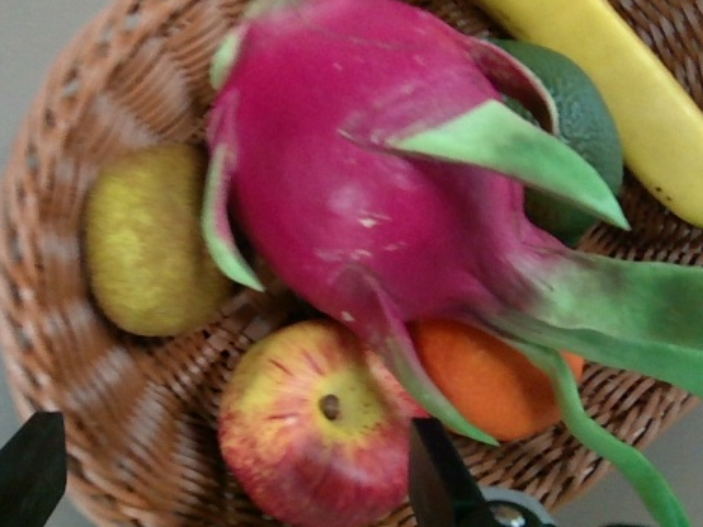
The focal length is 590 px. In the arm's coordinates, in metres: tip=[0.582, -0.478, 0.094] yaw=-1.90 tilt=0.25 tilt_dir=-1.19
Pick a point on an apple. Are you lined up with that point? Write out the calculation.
Apple: at (316, 416)
Going straight down, the gripper lands at: (227, 425)
Offset right in the picture ~ 0.027 m
Offset up in the picture ~ 0.004 m
Picture right, in the arm's axes = (cos(yaw), sin(yaw)) = (cos(-1.90), sin(-1.90)) = (-0.323, -0.946)
Picture up, in the arm's axes = (-sin(yaw), cos(yaw)) = (0.946, -0.323)
Move = offset right * picture right + offset up * picture up = 0.027 * (-0.323, -0.946) + 0.004 * (0.946, -0.323) = (-0.005, -0.027) m
New position = tip + move = (0.582, -0.478) + (-0.005, -0.027) = (0.577, -0.505) m
Distance to move = sqrt((-0.005)**2 + (-0.027)**2) = 0.027 m
Lined up (within 0.02 m)? 0.027 >= 0.02, so no
